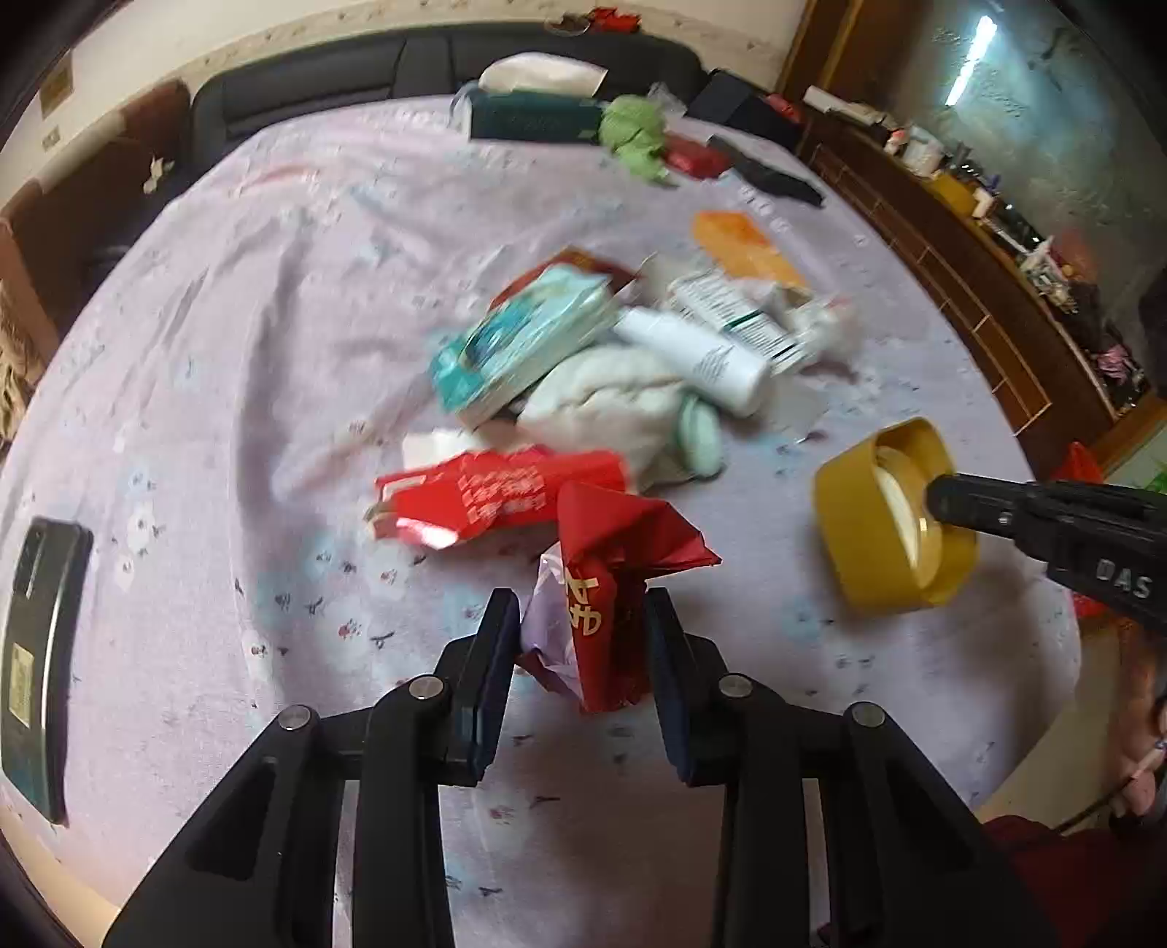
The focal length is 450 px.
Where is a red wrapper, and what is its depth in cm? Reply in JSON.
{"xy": [443, 504], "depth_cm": 11.5}
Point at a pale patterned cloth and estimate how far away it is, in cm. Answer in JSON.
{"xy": [216, 416], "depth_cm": 16.7}
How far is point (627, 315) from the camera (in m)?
0.215
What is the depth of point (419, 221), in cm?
26.6
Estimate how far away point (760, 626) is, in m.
0.167
